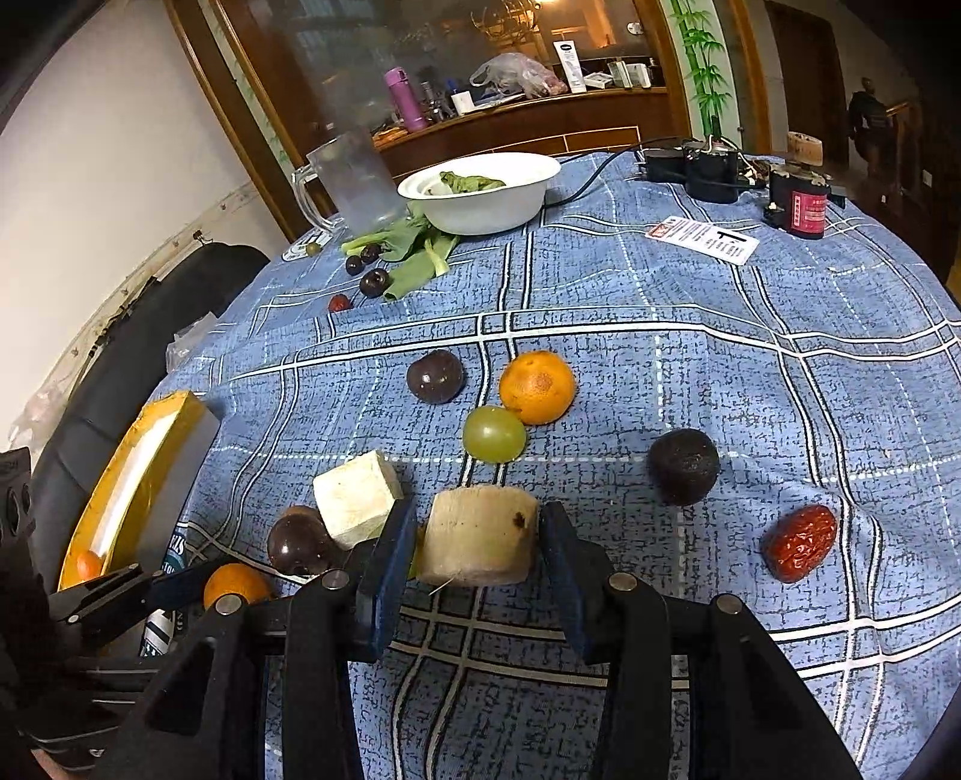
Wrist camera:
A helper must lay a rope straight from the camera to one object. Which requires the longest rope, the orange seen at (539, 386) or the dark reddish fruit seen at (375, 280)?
the dark reddish fruit

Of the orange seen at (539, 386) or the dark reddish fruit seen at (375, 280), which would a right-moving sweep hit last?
the orange

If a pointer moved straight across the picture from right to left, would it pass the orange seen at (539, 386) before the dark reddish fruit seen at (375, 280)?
yes

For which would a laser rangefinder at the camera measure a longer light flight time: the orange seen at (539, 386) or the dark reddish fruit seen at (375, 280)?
the dark reddish fruit

